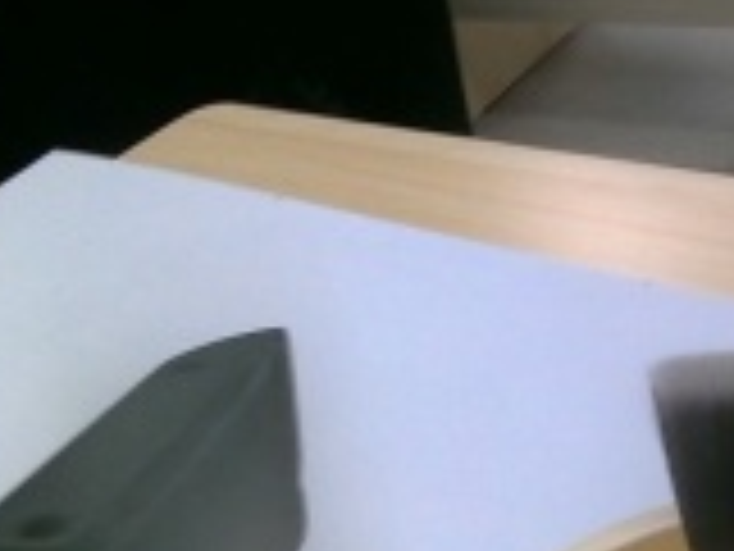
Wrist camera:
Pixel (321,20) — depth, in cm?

143.8 cm

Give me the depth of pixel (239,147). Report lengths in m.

0.606 m

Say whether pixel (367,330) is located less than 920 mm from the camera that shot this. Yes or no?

yes

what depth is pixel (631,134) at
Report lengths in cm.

179.8 cm

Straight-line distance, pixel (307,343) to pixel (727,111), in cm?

151.0 cm

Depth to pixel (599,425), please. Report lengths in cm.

30.3 cm

